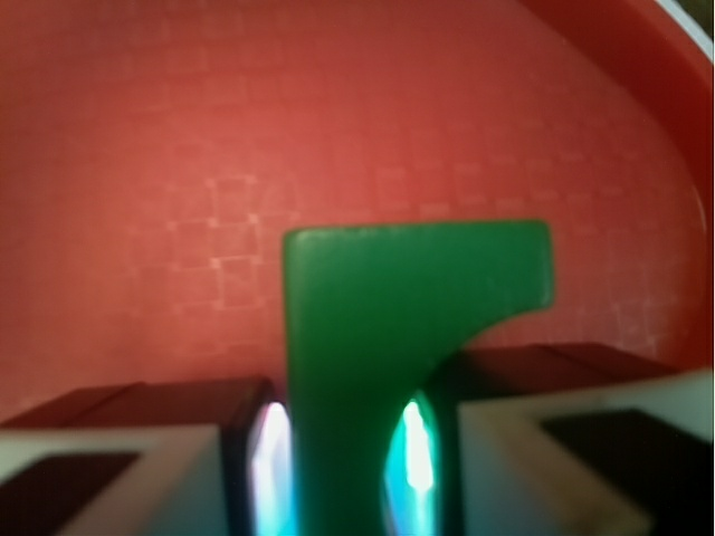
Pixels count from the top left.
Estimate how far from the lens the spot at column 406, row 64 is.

3.4 in.

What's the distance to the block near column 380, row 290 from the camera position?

I'd estimate 2.6 in.

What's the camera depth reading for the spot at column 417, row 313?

Roughly 2.6 in from the viewpoint.

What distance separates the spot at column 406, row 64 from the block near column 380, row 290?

approx 2.3 in

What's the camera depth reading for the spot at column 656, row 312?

About 3.2 in from the camera.

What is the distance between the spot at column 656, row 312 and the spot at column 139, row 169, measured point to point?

Roughly 4.9 in.

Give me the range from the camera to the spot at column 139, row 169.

The spot at column 139, row 169 sits about 3.2 in away.

